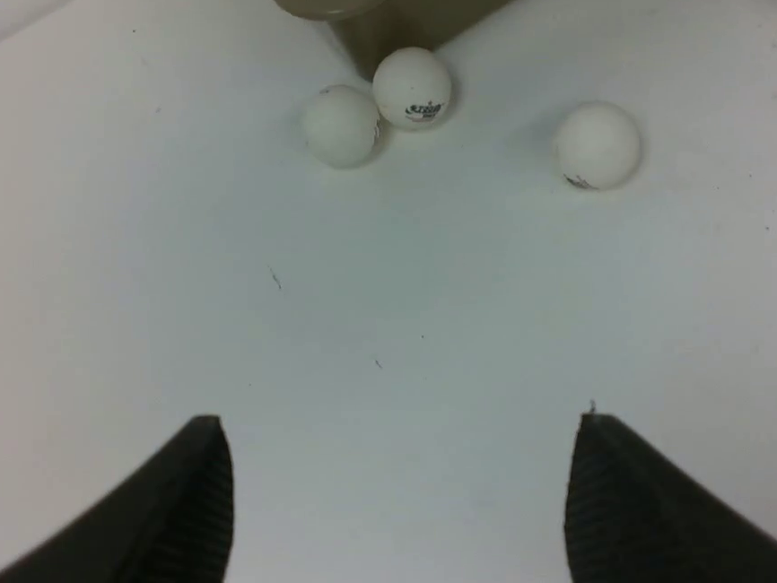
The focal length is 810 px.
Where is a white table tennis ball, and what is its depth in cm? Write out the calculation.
Location: (598, 135)
Opposite edges: (588, 103), (609, 188)
Size in the image = √((609 - 588)² + (188 - 103)²) = 88 px
Real size ≈ 3.9 cm
Distance = focal length × real size / size in the image = 810 × 3.9 / 88 = 35.9 cm
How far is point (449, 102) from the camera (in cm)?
42.7
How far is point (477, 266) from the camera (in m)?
0.377
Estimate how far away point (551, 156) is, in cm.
40.0
